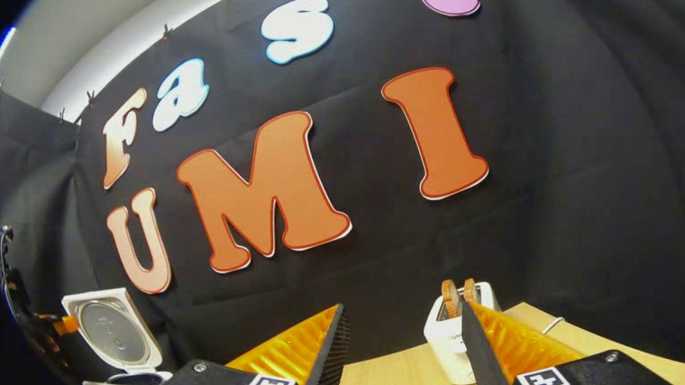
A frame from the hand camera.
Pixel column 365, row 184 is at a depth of 16 inches.
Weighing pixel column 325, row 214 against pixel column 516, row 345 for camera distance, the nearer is pixel column 516, row 345.
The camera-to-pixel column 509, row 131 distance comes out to 15 inches.
